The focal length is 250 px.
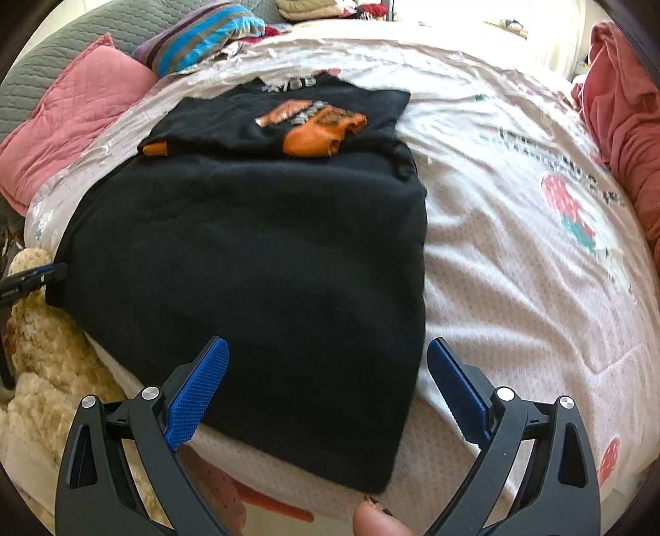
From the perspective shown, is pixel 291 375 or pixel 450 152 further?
pixel 450 152

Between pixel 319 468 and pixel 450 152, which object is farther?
pixel 450 152

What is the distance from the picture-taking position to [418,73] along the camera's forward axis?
1.180ft

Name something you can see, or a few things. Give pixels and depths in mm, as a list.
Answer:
- orange cuff (321, 134): 214 mm

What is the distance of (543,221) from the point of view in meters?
0.165

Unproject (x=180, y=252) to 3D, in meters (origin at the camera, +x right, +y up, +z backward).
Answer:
(-0.109, 0.014, -0.165)

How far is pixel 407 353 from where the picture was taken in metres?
0.111

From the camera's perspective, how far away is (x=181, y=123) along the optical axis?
10.49 inches

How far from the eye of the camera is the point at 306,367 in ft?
0.383

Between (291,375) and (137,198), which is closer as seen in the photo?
(291,375)

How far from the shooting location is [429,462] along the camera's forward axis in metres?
0.092

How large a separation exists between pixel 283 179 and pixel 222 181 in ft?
0.185

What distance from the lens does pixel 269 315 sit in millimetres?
131

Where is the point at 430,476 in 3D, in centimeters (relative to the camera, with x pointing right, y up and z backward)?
(5.1, -10.4, -8.8)

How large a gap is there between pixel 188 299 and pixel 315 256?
0.285 feet

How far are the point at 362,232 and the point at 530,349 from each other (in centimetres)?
12.8

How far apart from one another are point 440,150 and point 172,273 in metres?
0.265

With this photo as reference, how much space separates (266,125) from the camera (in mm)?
242
